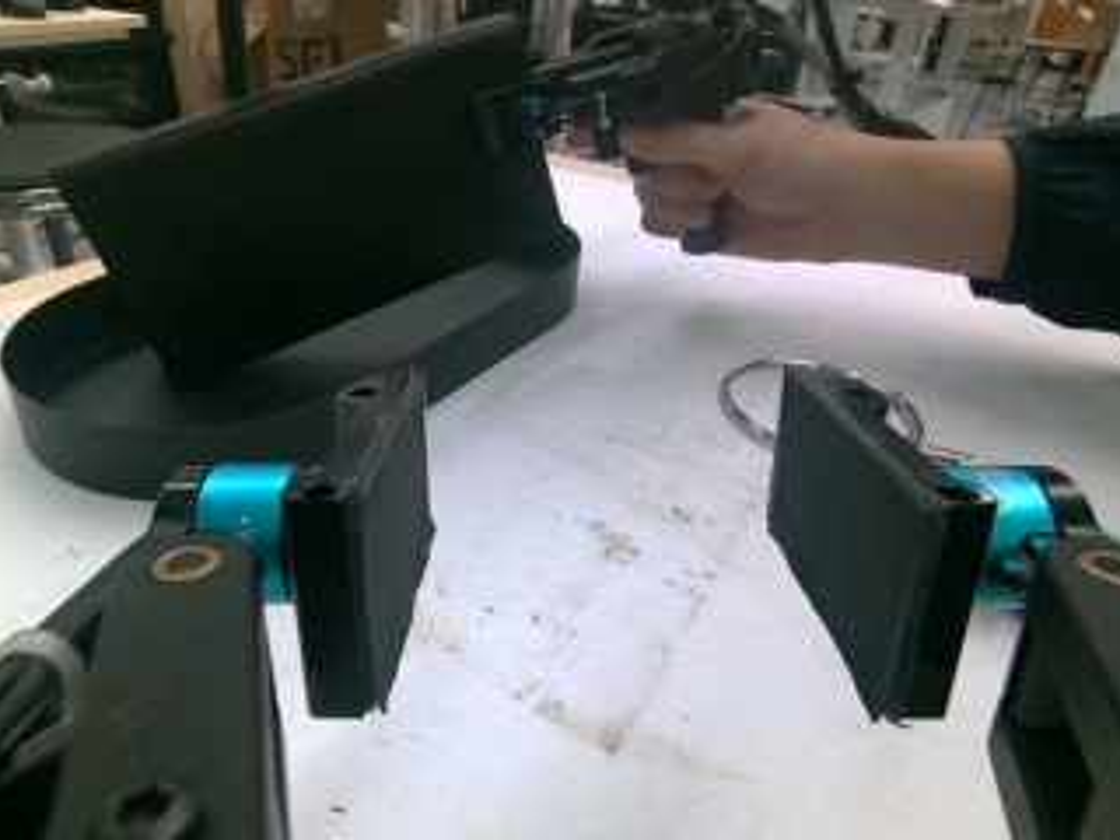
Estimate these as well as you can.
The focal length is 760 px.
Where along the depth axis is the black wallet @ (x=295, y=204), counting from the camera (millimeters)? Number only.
307
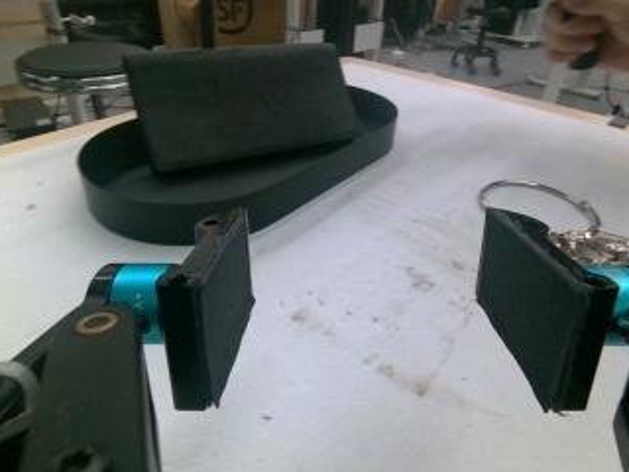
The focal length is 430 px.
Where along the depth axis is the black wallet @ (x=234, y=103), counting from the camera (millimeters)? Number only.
345
